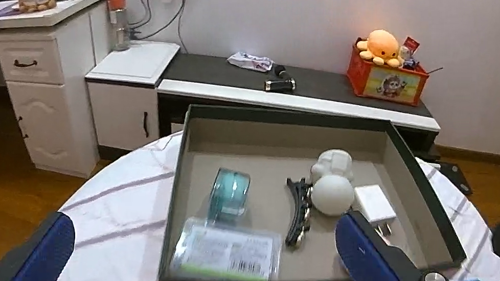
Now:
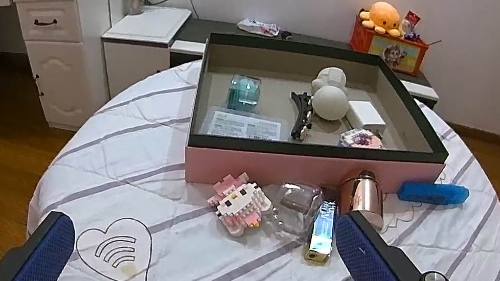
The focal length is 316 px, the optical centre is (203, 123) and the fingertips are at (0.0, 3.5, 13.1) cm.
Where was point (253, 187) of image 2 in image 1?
out of view
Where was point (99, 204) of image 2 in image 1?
out of view
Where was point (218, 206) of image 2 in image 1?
out of view
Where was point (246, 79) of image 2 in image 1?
[232, 176]
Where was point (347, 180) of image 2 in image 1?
out of view
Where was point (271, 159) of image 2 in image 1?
out of view
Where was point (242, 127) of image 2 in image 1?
[225, 249]
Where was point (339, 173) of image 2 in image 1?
out of view
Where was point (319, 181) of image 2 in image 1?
out of view
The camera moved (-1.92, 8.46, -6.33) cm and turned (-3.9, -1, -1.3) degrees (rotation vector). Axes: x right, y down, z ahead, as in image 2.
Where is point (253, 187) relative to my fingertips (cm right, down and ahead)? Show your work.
In image 1: out of view, so can't triangulate
Depth by eye ~ 26.4 cm
Right of the camera ~ 4.4 cm
Down from the camera ~ 5.5 cm
From the fingertips = (right, down, depth) - fingertips = (4.4, 5.5, 26.4) - (0.0, 3.5, 13.1) = (4.4, 2.0, 13.3) cm
Between the fingers? no
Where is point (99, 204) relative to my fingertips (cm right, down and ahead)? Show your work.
In image 1: out of view, so can't triangulate
Depth by eye ~ 27.3 cm
Right of the camera ~ -9.5 cm
Down from the camera ~ 7.4 cm
From the fingertips = (right, down, depth) - fingertips = (-9.5, 7.4, 27.3) - (0.0, 3.5, 13.1) = (-9.5, 3.9, 14.2) cm
Between the fingers? no
